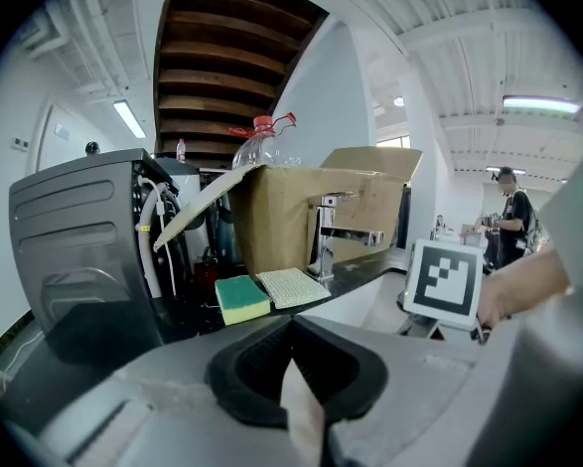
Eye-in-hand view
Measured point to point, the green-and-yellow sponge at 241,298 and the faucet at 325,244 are 0.18 m apart.
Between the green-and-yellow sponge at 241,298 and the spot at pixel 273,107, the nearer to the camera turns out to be the green-and-yellow sponge at 241,298.
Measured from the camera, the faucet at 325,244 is 0.29 m away.
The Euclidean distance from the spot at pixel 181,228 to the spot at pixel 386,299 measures 0.48 m.
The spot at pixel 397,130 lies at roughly 3.01 m from the camera.
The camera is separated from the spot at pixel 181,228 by 0.19 m.
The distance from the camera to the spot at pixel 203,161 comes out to 1.75 m.
